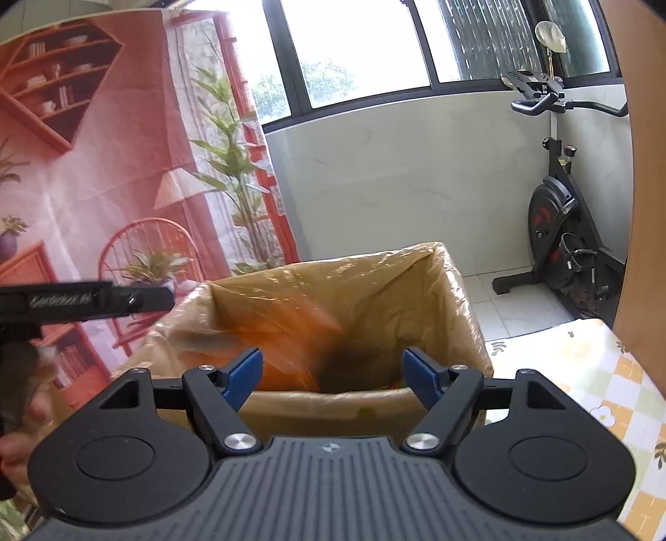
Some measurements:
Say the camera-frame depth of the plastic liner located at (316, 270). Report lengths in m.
0.33 m.
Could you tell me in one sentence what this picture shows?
A gripper with black and blue fingers faces a lined bin with a blurry orange object at its opening, in a room with a printed backdrop, windows and an exercise bike.
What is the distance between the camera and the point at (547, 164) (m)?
1.18 m.
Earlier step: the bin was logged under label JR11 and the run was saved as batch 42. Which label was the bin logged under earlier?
The bin was logged under label JR11.
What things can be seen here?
There is a lined bin, a blurred orange object, a gripper, part of another black device with a hand by it, a printed backdrop, an exercise bike, a patterned cloth and windows.
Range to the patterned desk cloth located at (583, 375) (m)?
0.31 m.
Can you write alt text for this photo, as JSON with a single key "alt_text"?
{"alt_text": "A black gripper with blue fingertips in front of a bin with a shiny tan liner, with a pink printed backdrop and an exercise bike behind."}
